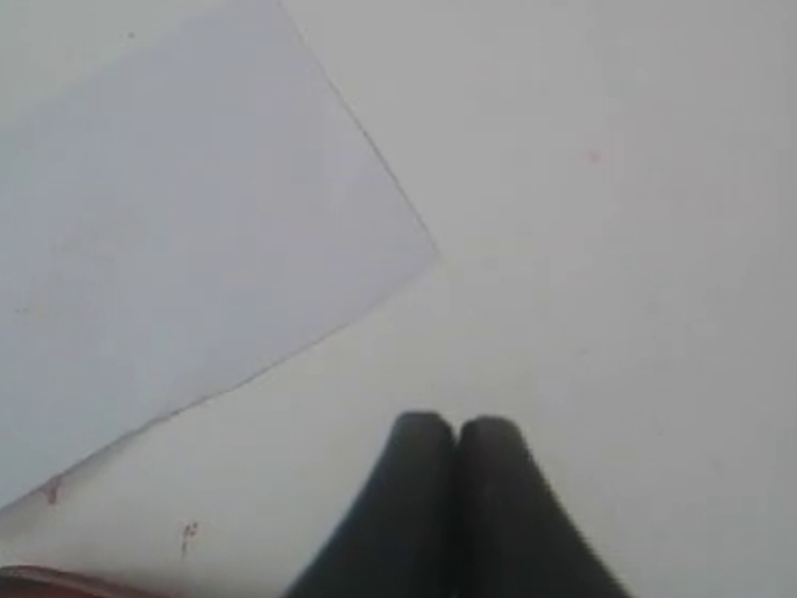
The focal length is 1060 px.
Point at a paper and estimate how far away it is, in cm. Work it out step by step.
Location: (85, 276)
Edges: (43, 112), (195, 402)
Apparent size = √((195 − 43)² + (402 − 112)²) = 327 px
Physical size ≈ 10.2 cm
Distance from the camera = focal length × physical size ÷ apparent size = 1060 × 10.2 ÷ 327 = 33.1 cm
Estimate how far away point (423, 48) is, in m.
0.33
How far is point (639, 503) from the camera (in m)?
0.30
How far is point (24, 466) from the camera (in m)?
0.30
